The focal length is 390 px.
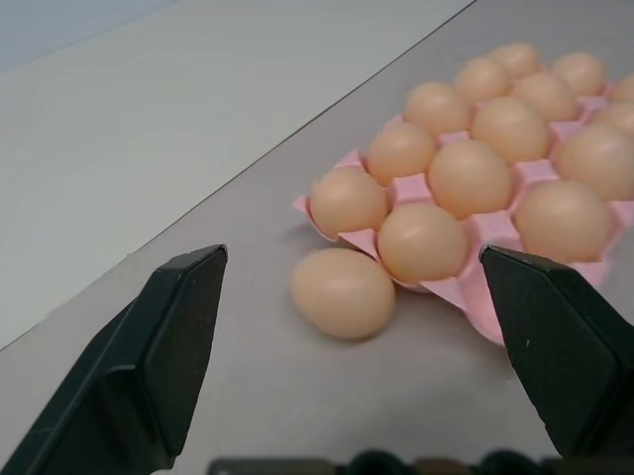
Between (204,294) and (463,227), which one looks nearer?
(204,294)

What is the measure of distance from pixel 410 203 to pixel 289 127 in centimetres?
14.6

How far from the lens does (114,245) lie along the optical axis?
230 mm

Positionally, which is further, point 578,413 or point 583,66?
point 583,66

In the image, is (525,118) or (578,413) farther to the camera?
(525,118)

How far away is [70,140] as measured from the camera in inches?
12.34

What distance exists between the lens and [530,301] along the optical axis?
0.08 meters

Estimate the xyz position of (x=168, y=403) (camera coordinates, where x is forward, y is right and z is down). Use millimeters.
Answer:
(67, -26, 29)

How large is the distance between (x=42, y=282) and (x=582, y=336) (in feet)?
0.81

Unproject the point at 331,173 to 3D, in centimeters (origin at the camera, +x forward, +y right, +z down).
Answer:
(19.5, 0.7, -3.3)

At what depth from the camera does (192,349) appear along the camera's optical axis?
7.8 cm

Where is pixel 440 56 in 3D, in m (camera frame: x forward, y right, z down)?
(0.370, 0.118, -0.175)

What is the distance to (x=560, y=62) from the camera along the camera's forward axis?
0.26 m

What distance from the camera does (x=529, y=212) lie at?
0.572ft

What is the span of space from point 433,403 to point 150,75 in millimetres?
386

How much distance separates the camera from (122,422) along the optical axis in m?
0.06

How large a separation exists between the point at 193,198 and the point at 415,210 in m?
0.15

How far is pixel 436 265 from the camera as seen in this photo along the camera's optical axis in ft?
0.54

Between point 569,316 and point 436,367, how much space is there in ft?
0.35

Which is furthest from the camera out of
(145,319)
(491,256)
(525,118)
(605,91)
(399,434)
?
(605,91)

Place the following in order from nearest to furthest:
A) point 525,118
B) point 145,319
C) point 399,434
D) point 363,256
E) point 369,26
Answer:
point 145,319
point 399,434
point 363,256
point 525,118
point 369,26

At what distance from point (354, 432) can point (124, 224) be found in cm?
18.3

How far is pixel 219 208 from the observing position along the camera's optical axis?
0.25 metres
